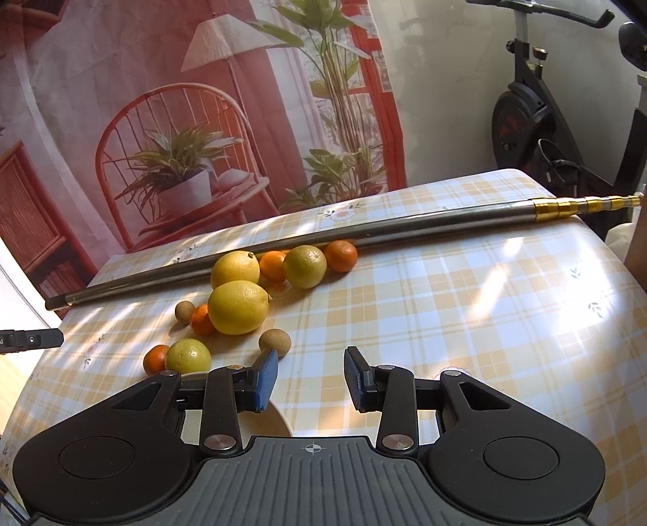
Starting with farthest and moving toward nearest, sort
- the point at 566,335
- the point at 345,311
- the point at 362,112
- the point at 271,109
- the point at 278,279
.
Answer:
the point at 362,112 > the point at 271,109 > the point at 278,279 > the point at 345,311 > the point at 566,335

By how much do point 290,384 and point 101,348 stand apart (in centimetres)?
31.6

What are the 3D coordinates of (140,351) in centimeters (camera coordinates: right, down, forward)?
(-21.5, 8.7, 33.4)

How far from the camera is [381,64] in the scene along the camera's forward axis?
0.75 meters

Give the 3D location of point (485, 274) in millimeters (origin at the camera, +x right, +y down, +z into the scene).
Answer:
(178, -9, 270)

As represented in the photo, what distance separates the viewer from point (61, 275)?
60.0 cm

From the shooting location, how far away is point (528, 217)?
29.3cm

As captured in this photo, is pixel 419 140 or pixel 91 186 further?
pixel 419 140

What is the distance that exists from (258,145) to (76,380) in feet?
2.22

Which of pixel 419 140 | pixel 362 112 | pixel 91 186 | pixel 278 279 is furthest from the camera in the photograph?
pixel 419 140

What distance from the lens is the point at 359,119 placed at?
0.81 metres

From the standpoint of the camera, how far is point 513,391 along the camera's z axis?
17.6cm

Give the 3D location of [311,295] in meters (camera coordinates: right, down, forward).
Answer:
(0.002, 0.013, 0.326)

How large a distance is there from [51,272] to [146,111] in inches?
18.87

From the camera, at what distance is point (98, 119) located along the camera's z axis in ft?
1.61

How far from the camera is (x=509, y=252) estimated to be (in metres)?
0.28

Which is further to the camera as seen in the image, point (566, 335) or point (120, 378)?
point (120, 378)

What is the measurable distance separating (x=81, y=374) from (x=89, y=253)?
16.94 inches

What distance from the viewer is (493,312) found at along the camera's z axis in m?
0.23

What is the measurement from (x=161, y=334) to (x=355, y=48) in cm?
88.9

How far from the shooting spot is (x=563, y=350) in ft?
0.59

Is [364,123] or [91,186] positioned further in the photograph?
[364,123]

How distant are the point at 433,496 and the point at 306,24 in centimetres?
92.1
